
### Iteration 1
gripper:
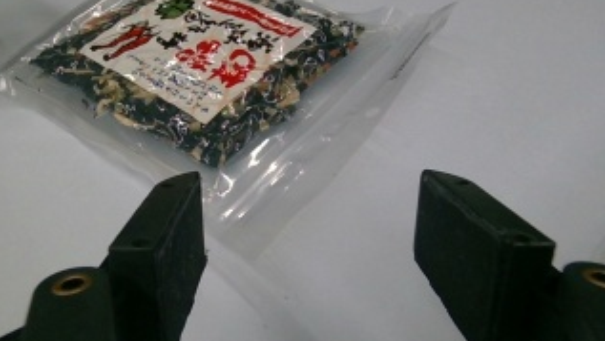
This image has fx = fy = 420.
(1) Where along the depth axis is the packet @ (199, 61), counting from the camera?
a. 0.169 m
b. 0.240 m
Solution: b
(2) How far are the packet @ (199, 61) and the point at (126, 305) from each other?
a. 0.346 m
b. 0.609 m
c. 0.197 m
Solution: c
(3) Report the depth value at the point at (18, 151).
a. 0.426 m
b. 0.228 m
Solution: b
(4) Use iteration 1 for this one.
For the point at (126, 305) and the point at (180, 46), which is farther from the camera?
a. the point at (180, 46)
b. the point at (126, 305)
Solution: a
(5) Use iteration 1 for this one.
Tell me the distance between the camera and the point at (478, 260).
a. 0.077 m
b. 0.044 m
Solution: a

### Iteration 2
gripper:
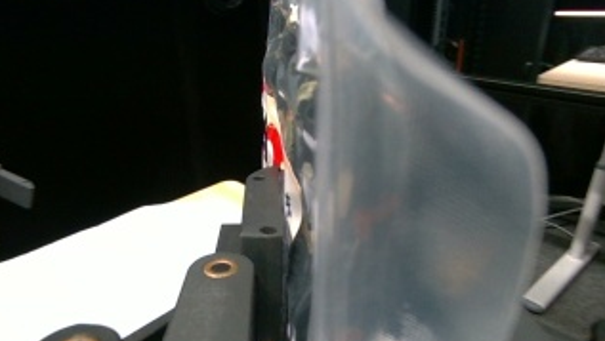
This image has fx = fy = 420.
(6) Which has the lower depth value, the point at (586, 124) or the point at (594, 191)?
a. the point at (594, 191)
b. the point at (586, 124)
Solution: a
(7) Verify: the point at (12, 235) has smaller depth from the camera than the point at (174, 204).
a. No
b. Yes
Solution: a
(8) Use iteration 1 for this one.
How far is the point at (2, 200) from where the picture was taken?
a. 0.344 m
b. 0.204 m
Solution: b
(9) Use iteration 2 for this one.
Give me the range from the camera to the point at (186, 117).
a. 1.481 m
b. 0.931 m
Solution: a
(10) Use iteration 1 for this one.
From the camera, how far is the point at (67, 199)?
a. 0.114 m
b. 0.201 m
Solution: b
